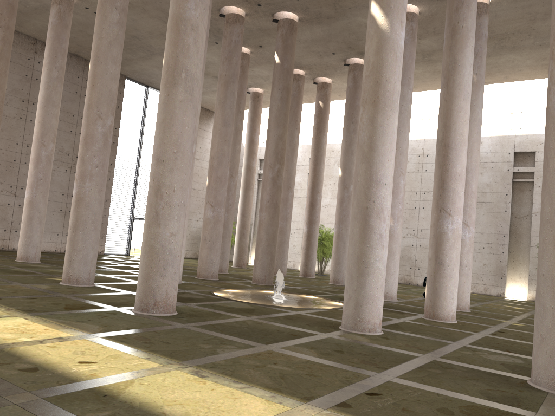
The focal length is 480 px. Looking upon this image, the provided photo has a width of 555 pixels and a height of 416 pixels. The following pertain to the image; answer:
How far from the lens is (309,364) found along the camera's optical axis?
6.51 m

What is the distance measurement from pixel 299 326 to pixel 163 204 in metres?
3.59

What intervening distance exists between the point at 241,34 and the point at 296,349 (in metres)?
14.6

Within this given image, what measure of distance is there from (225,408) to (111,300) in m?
6.78

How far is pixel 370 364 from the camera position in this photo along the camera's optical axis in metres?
6.83

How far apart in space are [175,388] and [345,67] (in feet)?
69.1

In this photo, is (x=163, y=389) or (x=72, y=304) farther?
(x=72, y=304)

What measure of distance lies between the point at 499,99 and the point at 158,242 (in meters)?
22.0

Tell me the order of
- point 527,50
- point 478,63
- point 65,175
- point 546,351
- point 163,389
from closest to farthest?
point 163,389 → point 546,351 → point 478,63 → point 527,50 → point 65,175

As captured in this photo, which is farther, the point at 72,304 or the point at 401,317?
the point at 401,317

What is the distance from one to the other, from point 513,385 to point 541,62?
61.6 feet

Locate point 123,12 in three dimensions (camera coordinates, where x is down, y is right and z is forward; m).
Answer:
(-5.35, -4.21, 13.12)

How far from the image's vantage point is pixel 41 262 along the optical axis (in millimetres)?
18376

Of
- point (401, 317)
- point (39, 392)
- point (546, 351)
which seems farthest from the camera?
point (401, 317)

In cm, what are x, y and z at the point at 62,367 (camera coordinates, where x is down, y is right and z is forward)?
(176, -237, 529)

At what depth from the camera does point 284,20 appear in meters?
18.6

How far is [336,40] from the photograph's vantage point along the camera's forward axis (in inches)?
815

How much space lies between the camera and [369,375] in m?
6.22

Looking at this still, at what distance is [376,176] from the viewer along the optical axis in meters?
9.58

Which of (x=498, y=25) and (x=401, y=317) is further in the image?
(x=498, y=25)

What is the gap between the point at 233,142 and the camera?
72.5 feet

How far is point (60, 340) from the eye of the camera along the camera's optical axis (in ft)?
21.3

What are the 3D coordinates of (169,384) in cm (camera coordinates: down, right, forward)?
(186, -113, 505)
